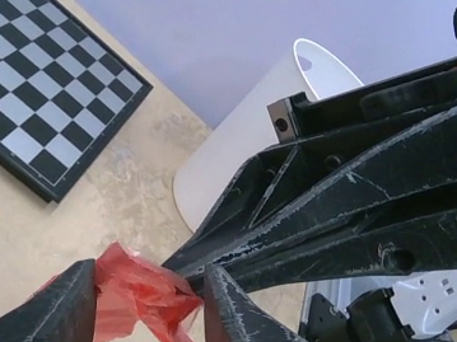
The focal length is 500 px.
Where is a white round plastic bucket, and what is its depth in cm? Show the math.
Position in the image: (217, 159)
Opposite edges: (174, 196), (334, 57)
Size in the image = sqrt((334 - 174)^2 + (196 - 57)^2) = 212 px
Real size ≈ 28.1 cm
Depth = focal length * real size / size in the image = 500 * 28.1 / 212 = 66.3 cm
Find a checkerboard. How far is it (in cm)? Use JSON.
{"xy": [3, 61], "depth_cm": 58.8}
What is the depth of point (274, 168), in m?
0.205
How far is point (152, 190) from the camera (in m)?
0.662
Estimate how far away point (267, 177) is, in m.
0.207
